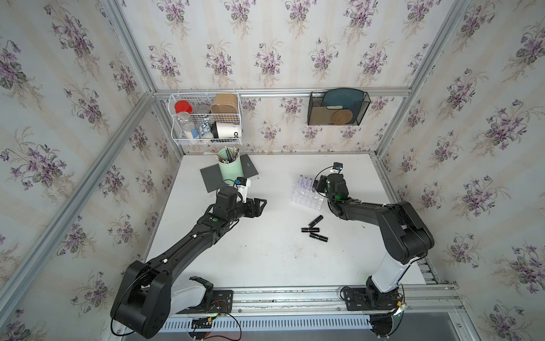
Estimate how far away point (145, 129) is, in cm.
92.1
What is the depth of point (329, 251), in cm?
87.4
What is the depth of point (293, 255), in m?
0.855
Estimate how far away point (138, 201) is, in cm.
88.4
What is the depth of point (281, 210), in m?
1.022
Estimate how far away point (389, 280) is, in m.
0.592
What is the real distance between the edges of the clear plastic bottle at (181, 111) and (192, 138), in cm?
12.4
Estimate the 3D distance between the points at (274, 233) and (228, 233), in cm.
25.5
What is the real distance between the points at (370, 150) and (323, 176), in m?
0.563
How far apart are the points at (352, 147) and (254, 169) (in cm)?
62.0
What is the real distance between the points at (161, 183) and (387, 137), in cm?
124.8
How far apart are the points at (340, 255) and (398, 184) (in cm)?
54.1
